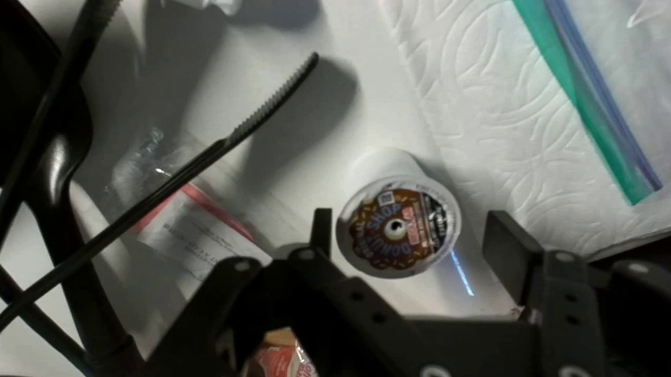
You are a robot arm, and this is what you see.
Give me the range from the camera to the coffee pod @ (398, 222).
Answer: approx. 159 millimeters
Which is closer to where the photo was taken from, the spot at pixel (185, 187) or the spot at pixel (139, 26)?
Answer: the spot at pixel (139, 26)
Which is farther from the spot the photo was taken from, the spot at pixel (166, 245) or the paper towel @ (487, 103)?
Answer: the spot at pixel (166, 245)
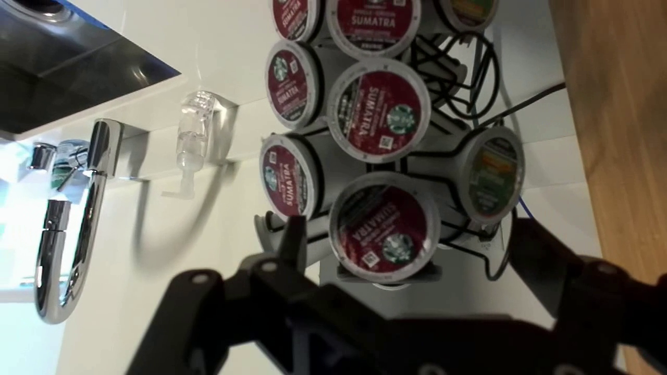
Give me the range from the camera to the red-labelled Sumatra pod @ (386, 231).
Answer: approx. 168 millimeters
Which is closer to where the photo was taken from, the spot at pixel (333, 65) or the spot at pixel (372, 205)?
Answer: the spot at pixel (372, 205)
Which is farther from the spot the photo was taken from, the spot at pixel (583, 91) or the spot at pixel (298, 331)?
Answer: the spot at pixel (583, 91)
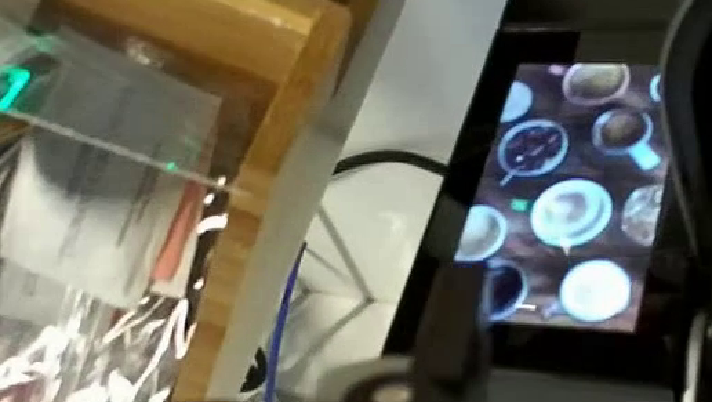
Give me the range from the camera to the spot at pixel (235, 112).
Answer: approx. 279 millimeters
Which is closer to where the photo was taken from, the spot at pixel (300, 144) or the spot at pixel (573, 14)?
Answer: the spot at pixel (300, 144)
